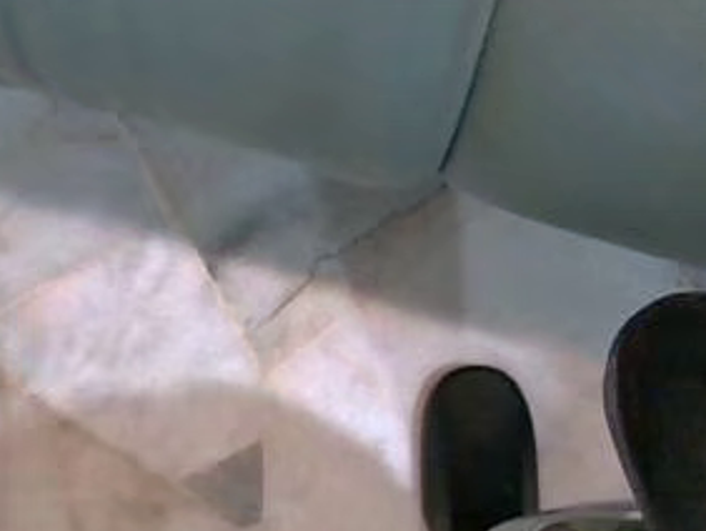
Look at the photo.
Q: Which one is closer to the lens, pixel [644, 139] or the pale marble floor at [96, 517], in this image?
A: It's pixel [644, 139].
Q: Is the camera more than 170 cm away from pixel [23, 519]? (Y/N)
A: N
